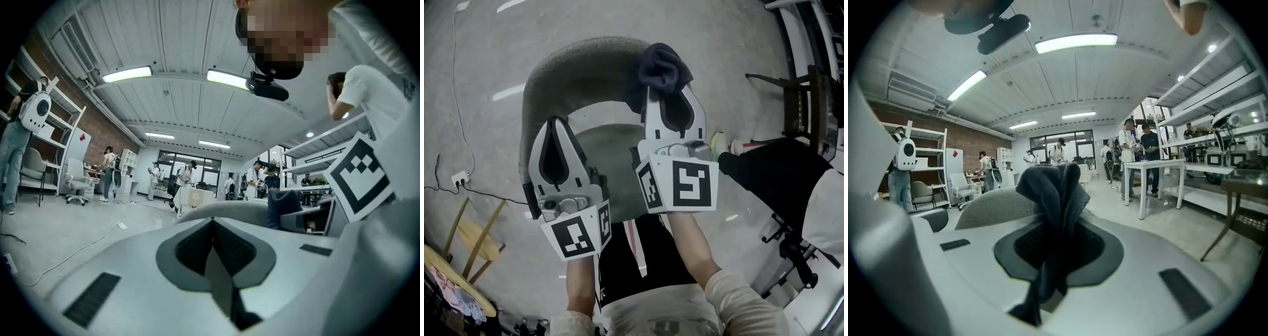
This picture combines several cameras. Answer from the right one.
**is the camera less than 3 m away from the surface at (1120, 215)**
Yes.

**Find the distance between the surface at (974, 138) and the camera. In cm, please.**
320.7 cm.

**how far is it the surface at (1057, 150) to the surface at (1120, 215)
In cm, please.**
228.4 cm.

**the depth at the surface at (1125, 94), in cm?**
258.2 cm.

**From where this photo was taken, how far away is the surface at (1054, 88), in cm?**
244.1 cm.

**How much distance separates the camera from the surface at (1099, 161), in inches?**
190.9 in.

